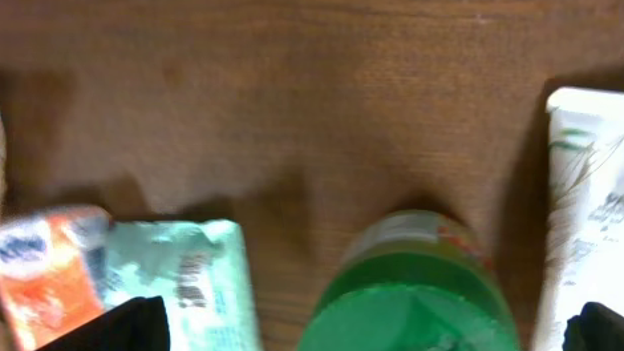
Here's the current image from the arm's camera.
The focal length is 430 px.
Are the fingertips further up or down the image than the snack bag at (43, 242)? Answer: down
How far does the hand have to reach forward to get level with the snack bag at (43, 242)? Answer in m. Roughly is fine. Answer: 0.09 metres
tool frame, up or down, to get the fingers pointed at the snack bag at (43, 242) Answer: down
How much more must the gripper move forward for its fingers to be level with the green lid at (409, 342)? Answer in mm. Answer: 14 millimetres
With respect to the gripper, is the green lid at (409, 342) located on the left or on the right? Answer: right
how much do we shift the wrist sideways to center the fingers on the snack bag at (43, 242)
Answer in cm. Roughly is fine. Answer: 15 centimetres left
